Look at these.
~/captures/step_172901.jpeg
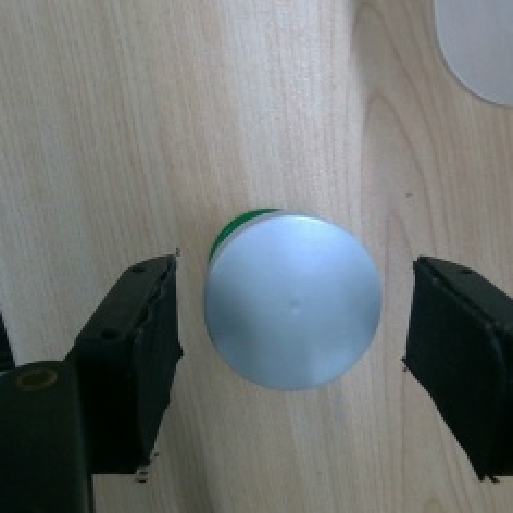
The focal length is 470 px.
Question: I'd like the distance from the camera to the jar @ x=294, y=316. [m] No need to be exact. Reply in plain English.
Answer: Somewhere near 0.09 m.

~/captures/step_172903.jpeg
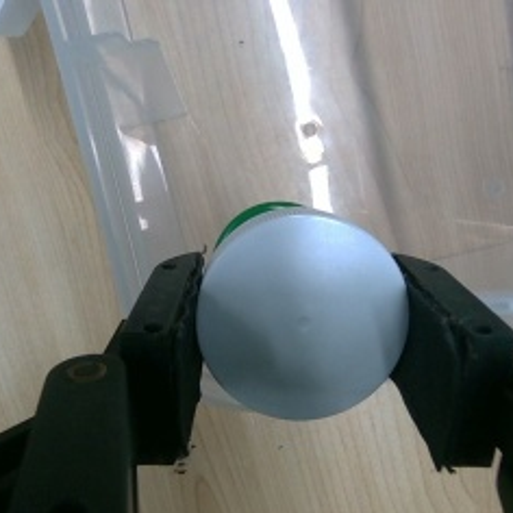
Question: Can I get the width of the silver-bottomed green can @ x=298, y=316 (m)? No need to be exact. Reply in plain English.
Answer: My estimate is 0.04 m.

